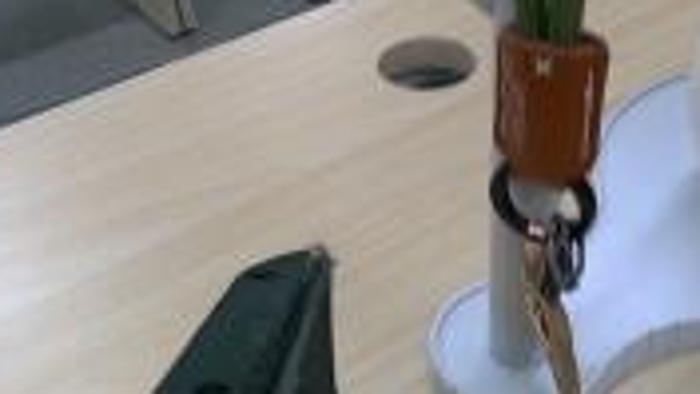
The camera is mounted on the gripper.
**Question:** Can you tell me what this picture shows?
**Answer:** A light wooden table with a hole in it, a reddish-brown pot holding green stems by a pale post, a black ring with a strap hanging below it, and a dark pointed gripper part at the bottom.

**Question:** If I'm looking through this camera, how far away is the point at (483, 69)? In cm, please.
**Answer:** roughly 43.3 cm

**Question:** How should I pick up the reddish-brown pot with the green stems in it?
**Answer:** Hold it gently around its sides and keep it upright so the stems aren't bent or tipped out.

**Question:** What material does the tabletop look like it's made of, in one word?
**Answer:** Wood

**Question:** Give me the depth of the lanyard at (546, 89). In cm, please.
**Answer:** roughly 18.1 cm

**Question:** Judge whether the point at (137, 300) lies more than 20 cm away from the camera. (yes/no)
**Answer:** yes

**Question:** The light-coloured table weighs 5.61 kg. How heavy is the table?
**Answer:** The table weighs 5.61 kg.

